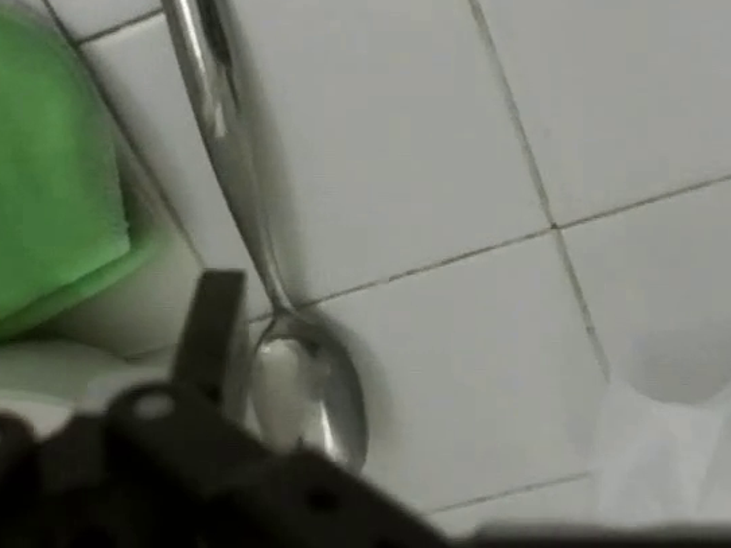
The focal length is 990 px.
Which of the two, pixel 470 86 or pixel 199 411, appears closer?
pixel 199 411

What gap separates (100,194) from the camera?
10.98 inches

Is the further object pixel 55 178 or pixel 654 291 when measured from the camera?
pixel 654 291

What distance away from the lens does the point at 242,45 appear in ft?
0.908

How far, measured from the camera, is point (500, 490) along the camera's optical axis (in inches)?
15.23

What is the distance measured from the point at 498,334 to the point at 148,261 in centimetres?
12.0

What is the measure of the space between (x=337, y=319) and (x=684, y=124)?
128 millimetres

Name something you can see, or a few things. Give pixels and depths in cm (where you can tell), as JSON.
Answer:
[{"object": "metal spoon", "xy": [217, 100], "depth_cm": 28.0}, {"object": "pale bowl", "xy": [2, 395]}]

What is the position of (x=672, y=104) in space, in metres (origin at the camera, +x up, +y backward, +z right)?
(0.050, -0.287, 0.089)

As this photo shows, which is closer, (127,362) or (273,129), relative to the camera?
(273,129)

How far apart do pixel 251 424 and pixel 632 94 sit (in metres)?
0.166

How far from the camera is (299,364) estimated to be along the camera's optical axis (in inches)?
13.01

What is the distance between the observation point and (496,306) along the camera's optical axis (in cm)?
33.3

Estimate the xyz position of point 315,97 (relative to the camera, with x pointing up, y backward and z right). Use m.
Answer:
(0.052, -0.287, -0.015)

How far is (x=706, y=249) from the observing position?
0.319m

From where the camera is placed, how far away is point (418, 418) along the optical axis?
0.365 m

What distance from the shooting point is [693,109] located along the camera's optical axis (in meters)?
0.289

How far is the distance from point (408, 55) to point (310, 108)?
33 mm
